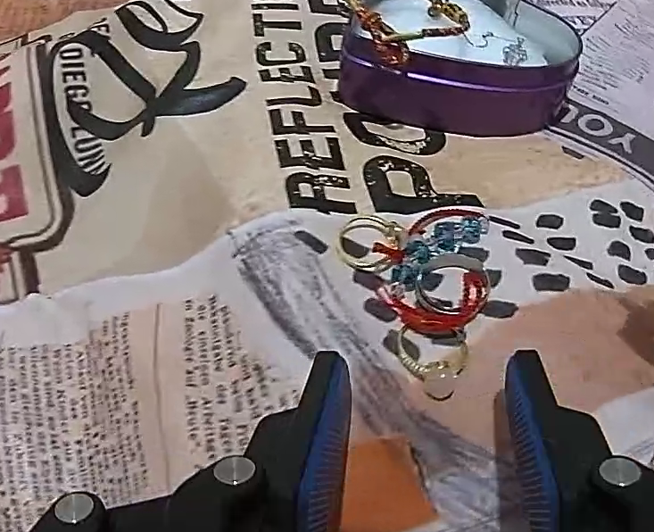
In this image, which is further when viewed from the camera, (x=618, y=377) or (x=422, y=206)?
(x=422, y=206)

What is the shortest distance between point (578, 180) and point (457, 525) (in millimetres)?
140

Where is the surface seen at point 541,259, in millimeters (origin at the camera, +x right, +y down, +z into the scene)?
(68, -2, 166)

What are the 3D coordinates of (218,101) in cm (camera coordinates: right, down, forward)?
(-4.5, -6.5, 21.0)

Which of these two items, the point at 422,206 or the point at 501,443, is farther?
the point at 422,206

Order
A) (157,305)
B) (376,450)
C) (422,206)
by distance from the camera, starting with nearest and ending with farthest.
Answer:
(376,450), (157,305), (422,206)

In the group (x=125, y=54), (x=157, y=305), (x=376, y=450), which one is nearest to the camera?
(x=376, y=450)

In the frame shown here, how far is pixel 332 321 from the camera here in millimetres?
147

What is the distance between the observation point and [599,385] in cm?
13.1

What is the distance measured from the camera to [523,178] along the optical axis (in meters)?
0.198

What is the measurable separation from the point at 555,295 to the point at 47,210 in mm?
193

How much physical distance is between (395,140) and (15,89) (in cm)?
18.0

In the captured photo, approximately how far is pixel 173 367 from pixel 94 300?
0.146 ft

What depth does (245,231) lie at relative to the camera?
168 millimetres

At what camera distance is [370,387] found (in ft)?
0.446

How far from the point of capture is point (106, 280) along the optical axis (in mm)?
175

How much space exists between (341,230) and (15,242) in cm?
12.9

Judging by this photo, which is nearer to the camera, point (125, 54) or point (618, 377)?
point (618, 377)

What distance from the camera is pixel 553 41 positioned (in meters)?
0.210

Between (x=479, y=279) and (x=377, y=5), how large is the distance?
0.135 meters

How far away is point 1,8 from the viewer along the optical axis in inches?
15.93

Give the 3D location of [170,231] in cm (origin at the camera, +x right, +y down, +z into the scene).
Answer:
(-5.4, -1.1, 18.4)

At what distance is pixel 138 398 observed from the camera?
14.2 centimetres
